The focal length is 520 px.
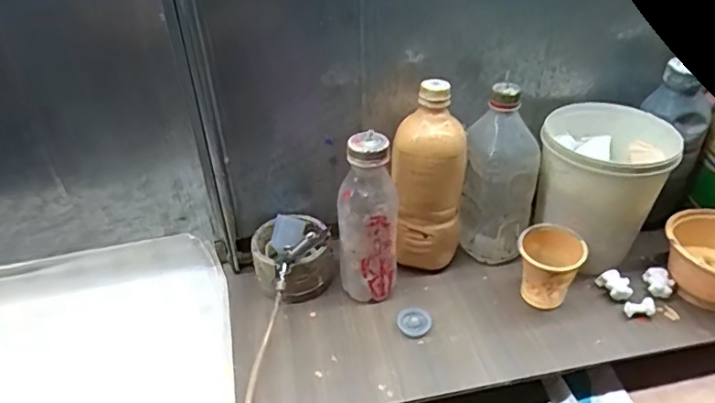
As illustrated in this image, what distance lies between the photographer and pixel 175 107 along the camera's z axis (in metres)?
0.599

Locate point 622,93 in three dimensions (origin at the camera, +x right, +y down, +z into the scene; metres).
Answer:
(0.319, -0.129, 0.630)

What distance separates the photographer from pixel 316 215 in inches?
24.88

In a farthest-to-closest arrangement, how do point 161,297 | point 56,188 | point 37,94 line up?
point 161,297
point 56,188
point 37,94

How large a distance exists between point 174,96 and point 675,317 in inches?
23.07

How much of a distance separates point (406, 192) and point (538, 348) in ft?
0.661

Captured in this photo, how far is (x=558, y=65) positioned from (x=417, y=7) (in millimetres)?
189

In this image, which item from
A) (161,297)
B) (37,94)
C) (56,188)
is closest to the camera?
(37,94)

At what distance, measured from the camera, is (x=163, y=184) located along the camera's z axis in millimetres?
555

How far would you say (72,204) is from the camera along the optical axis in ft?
1.788

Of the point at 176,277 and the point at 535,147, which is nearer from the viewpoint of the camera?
the point at 535,147

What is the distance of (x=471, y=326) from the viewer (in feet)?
1.791

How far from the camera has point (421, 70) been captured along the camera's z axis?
1.835ft

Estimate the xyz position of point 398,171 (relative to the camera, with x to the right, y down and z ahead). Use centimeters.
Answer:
(4.2, -3.1, 54.0)

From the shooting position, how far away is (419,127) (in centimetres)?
52.8

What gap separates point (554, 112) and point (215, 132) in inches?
14.75

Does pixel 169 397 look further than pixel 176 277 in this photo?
No

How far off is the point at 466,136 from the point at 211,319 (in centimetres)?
33.6

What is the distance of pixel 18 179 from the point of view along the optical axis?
0.558 meters

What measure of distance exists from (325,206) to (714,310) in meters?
0.440

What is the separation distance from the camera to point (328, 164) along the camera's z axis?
590 mm

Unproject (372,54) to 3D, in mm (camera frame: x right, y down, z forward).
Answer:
(15, -149, 532)

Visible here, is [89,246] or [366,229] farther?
[89,246]
